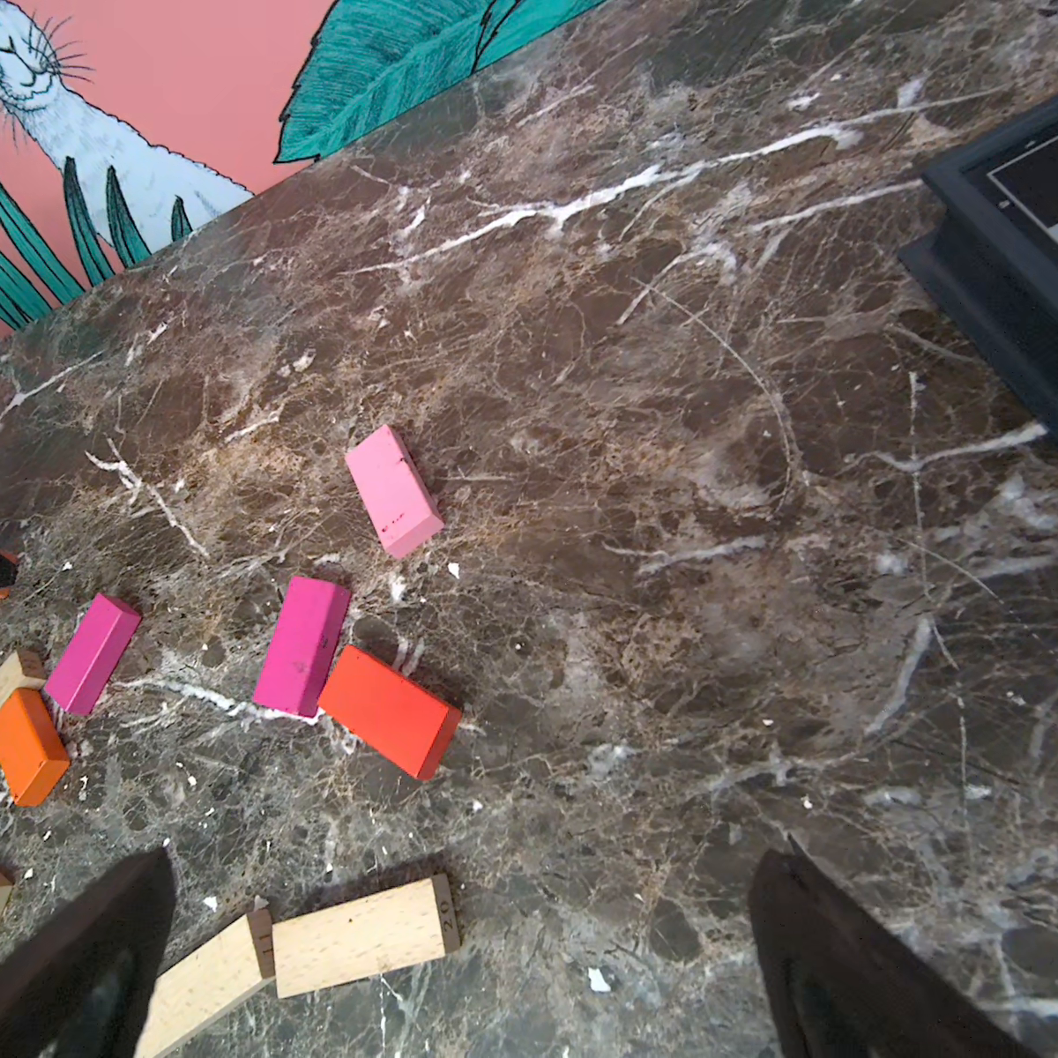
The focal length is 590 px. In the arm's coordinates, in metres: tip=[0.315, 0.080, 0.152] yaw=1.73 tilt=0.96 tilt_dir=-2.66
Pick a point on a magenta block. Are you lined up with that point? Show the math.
Magenta block: at (108, 626)
Spot straight below the gripper: (621, 859)
Error right in the image ≈ -0.279 m
Error up in the image ≈ 0.107 m
Image right, in the arm's axes = (cos(yaw), sin(yaw)) = (cos(1.73), sin(1.73)) = (-0.159, 0.987)
Image up, in the arm's axes = (-sin(yaw), cos(yaw)) = (-0.987, -0.159)
Move = error right × image right + error up × image up = -0.279 × (-0.159, 0.987) + 0.107 × (-0.987, -0.159) = (-0.061, -0.292) m
Target = tip + move = (0.315, 0.080) + (-0.061, -0.292) = (0.254, -0.212) m
Length of the move = √((-0.061)² + (-0.292)²) = 0.298 m
Lined up (within 0.02 m)? 0.298 ≥ 0.02, so no
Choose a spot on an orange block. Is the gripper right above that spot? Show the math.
Orange block: at (402, 721)
Spot straight below the gripper: (621, 859)
Error right in the image ≈ -0.083 m
Error up in the image ≈ 0.047 m
Image right, in the arm's axes = (cos(yaw), sin(yaw)) = (cos(1.73), sin(1.73)) = (-0.159, 0.987)
Image up, in the arm's axes = (-sin(yaw), cos(yaw)) = (-0.987, -0.159)
Move = error right × image right + error up × image up = -0.083 × (-0.159, 0.987) + 0.047 × (-0.987, -0.159) = (-0.033, -0.089) m
Target = tip + move = (0.315, 0.080) + (-0.033, -0.089) = (0.282, -0.009) m
Length of the move = √((-0.033)² + (-0.089)²) = 0.095 m
Lined up (within 0.02 m)? 0.095 ≥ 0.02, so no
